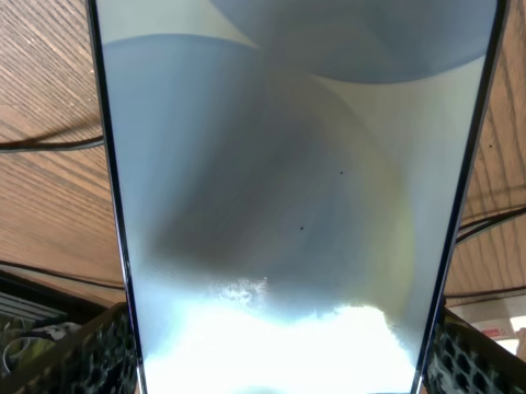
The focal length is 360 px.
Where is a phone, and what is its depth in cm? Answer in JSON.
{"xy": [292, 107], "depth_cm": 6.6}
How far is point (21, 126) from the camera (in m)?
0.186
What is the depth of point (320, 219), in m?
0.074
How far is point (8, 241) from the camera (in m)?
0.285
